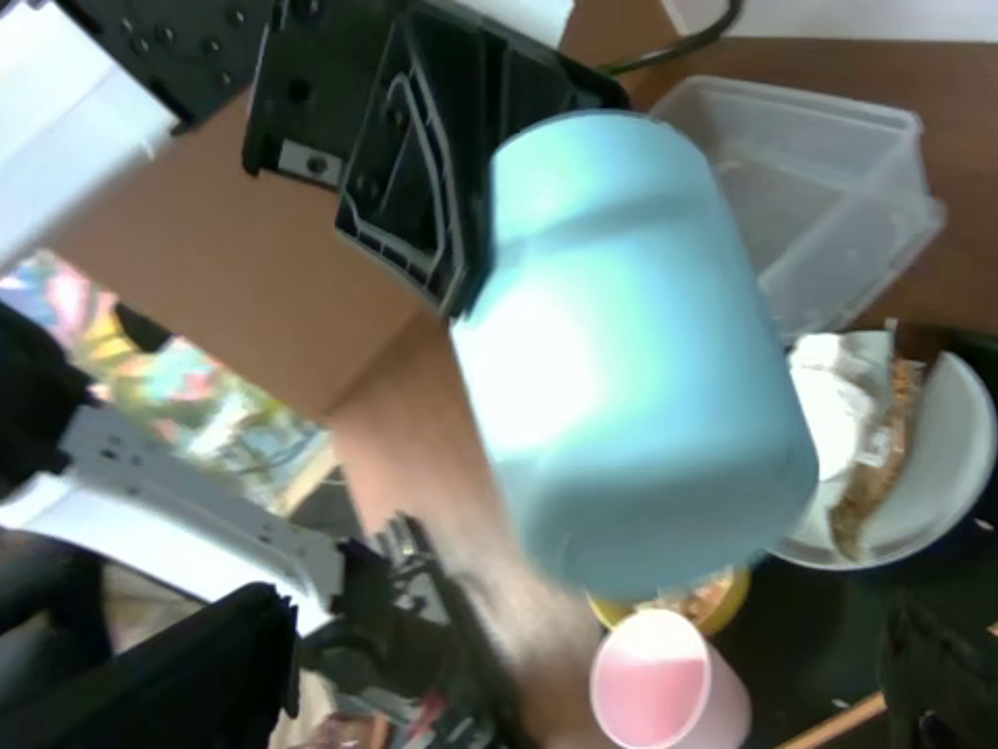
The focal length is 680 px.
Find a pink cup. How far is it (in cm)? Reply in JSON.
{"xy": [672, 704], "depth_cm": 40.7}
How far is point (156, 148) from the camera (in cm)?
24.8
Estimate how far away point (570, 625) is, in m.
0.54
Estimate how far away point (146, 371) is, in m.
2.22
